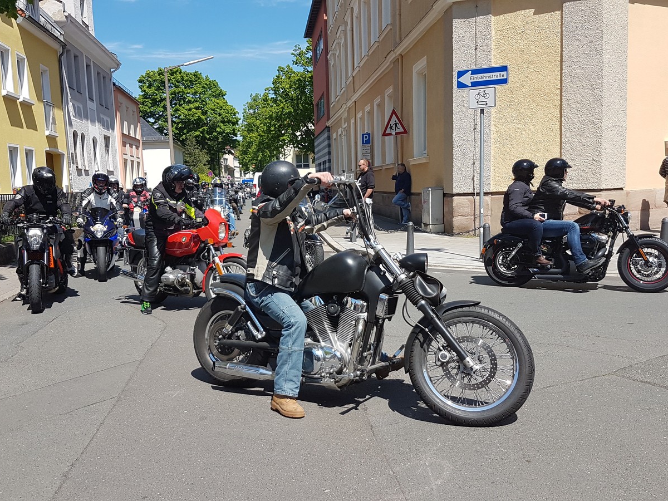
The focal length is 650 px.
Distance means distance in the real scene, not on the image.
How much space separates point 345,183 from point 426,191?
11744 millimetres

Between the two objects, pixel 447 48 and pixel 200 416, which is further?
pixel 447 48

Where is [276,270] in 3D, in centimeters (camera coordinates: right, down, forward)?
(-36, 12, 406)

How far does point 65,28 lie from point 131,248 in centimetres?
2028

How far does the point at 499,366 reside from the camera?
12.0 feet

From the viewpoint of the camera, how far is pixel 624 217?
26.5 feet

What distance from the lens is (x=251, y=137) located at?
69.0 metres

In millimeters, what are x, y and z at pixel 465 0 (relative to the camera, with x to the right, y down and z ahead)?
(2819, -5374, 13955)

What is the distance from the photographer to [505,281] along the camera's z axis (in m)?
8.61

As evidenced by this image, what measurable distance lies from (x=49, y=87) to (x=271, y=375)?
74.3ft

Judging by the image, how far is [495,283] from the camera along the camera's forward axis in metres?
8.82

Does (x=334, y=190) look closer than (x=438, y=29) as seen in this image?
Yes

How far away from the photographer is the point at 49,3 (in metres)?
25.1

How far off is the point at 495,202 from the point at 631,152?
306 centimetres

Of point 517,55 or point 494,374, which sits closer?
point 494,374

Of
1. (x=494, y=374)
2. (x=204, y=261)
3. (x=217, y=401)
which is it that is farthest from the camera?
(x=204, y=261)

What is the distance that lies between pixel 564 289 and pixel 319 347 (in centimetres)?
541

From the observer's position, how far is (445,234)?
591 inches

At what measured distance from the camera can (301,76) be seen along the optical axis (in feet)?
171

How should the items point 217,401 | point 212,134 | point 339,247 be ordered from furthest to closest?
point 212,134, point 339,247, point 217,401

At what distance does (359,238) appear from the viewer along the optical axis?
3.96 metres

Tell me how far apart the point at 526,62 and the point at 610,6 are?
1914mm

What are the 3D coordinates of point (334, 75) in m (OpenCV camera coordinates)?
(0.01, -10.01, 36.94)
